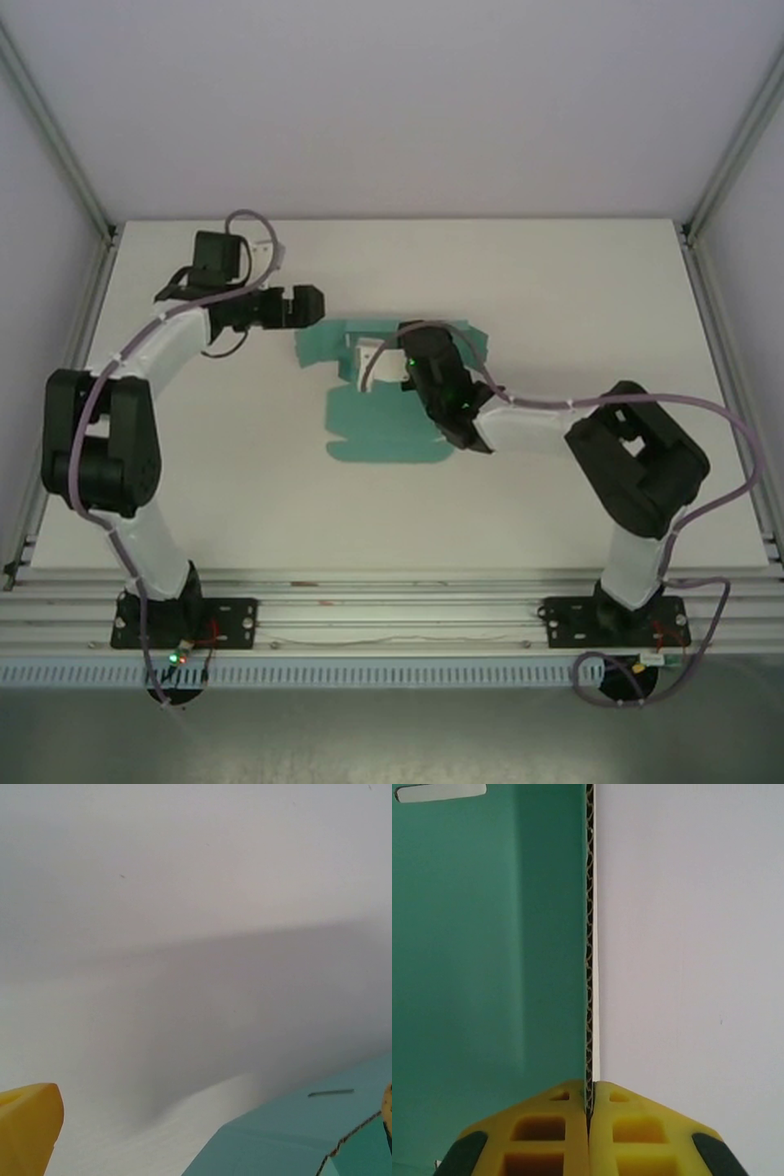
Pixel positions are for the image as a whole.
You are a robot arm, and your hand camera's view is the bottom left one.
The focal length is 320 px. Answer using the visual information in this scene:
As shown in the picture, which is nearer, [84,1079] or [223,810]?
[84,1079]

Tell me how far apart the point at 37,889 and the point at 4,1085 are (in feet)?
0.392

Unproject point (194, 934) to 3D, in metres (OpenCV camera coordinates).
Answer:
(-0.001, -0.034, 0.241)

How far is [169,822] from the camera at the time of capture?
25.6 centimetres

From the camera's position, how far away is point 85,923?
0.708 ft

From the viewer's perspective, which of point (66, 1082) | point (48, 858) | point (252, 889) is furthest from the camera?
point (252, 889)

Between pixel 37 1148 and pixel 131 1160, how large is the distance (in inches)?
4.78

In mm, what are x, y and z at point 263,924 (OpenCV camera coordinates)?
(57, -47, 265)

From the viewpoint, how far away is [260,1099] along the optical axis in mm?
230

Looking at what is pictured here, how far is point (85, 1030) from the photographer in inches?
7.91

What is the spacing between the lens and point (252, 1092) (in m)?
0.229

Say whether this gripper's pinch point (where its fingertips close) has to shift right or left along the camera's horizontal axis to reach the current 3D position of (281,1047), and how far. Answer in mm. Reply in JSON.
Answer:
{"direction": "right", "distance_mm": 58}

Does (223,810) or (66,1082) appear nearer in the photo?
(66,1082)

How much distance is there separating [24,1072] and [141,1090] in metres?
0.067

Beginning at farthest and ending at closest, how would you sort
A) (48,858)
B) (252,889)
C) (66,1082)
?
(252,889), (48,858), (66,1082)

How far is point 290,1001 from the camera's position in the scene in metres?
0.258

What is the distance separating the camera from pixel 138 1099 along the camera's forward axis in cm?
20.2

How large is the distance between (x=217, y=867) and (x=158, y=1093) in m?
0.179

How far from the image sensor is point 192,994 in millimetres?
230

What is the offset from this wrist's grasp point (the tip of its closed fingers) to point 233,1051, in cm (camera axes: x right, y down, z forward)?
(1.9, 1.7, 13.9)

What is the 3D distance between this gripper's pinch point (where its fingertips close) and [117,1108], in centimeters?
12.6

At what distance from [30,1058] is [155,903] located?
0.129 metres

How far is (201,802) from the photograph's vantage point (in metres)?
0.272

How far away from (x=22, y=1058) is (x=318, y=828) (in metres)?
0.325

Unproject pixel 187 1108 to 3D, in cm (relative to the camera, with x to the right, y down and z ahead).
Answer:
(-0.5, 8.5, 21.1)

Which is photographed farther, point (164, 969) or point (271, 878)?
point (271, 878)

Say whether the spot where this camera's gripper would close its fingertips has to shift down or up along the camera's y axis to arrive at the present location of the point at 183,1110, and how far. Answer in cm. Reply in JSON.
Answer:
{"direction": "down", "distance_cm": 5.1}
